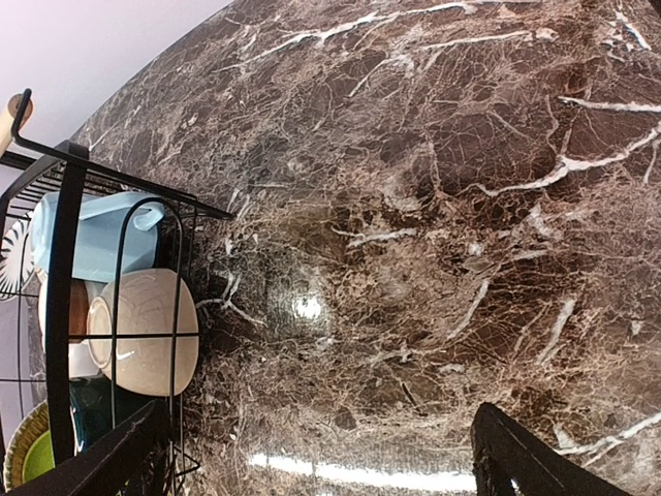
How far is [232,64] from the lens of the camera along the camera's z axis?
338 mm

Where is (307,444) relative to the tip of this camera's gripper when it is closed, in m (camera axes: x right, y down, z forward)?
(-0.010, 0.091, 0.139)

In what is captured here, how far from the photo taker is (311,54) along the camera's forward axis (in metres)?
0.285

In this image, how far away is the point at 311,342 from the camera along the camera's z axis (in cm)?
24.3

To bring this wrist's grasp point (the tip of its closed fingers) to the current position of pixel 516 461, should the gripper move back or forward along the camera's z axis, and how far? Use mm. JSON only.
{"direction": "back", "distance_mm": 27}

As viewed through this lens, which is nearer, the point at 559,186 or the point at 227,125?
the point at 559,186

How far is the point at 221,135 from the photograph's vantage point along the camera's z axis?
326 mm

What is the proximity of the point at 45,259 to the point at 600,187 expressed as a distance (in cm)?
40.7

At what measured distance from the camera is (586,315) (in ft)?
0.517

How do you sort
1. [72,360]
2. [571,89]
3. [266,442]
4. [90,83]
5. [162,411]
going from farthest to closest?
[90,83] → [72,360] → [266,442] → [571,89] → [162,411]

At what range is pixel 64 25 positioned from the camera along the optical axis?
0.355 m

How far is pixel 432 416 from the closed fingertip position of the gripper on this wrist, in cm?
13.1

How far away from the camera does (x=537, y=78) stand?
0.610ft

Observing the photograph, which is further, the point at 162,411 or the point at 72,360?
the point at 72,360

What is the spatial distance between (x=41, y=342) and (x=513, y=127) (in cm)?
82.4

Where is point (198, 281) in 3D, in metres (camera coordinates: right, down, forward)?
(-0.112, 0.030, 0.310)

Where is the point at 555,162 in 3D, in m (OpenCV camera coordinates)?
(0.141, -0.052, 0.177)

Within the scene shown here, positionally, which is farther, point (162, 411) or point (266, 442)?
point (266, 442)

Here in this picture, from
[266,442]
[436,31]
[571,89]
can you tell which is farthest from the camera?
[266,442]

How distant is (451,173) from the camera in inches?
8.28

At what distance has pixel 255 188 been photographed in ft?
0.955

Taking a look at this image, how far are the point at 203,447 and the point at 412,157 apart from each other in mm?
304

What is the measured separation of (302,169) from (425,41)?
5.52 inches

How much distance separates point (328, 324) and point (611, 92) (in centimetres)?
25.0

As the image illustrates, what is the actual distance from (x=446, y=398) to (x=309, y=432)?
103 mm

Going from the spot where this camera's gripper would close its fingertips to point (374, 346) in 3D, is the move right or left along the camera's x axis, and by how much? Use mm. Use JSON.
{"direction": "right", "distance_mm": 34}

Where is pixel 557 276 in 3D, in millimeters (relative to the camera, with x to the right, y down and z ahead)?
(134, 16, 170)
